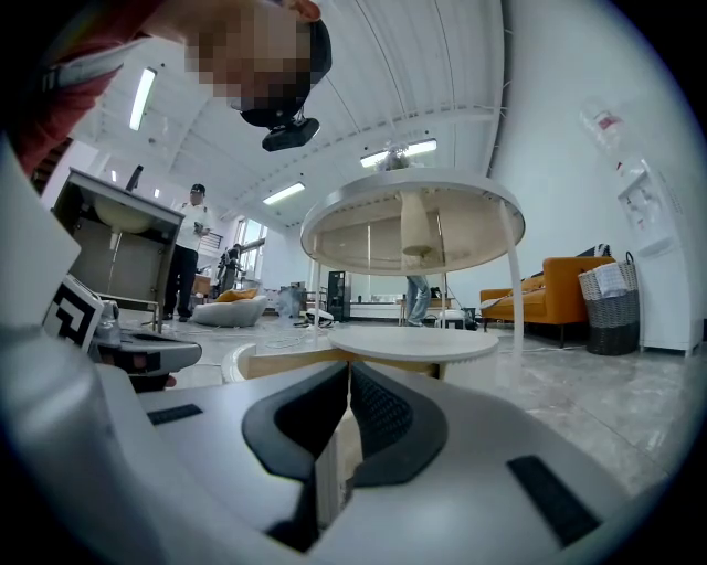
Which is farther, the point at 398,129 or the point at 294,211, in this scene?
the point at 294,211

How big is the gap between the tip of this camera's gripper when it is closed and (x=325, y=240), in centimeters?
30.6

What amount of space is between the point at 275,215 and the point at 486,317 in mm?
5230

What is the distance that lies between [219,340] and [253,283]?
393.8cm

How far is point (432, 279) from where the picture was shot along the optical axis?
3.336 meters

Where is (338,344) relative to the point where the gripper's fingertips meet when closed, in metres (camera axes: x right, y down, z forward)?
(-0.024, 0.069, 0.199)

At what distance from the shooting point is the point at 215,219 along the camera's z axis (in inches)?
261.42

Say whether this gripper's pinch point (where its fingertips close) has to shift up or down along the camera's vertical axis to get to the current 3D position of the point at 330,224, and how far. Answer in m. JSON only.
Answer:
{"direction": "up", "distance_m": 0.160}

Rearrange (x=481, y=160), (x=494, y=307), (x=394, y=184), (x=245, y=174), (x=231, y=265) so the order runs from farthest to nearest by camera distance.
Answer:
(x=231, y=265)
(x=245, y=174)
(x=481, y=160)
(x=494, y=307)
(x=394, y=184)

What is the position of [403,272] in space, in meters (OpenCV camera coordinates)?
(0.199, -0.037, 0.658)

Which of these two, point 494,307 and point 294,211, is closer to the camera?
point 494,307

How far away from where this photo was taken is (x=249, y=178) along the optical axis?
109.69 inches

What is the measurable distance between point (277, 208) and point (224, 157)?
1867mm

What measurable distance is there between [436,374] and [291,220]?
5187mm

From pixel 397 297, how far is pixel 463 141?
318.0cm

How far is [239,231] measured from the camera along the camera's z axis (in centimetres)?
677.2

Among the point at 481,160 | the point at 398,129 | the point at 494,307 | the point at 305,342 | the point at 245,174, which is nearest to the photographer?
the point at 305,342

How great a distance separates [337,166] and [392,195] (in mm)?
3199

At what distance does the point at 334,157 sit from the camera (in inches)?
95.78

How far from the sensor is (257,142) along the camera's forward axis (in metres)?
2.027

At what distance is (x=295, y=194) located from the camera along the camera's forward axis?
3491 millimetres

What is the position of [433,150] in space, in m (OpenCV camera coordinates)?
(1.314, -2.179, 2.203)

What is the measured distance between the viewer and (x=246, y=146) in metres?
2.037

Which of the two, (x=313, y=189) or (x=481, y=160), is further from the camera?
(x=313, y=189)

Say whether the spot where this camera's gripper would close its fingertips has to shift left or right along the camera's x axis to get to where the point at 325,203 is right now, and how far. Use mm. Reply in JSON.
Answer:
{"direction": "left", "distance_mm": 41}

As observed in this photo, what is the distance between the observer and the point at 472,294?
2.835 meters

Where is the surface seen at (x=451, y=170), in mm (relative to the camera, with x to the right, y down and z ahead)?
(125, -143, 174)
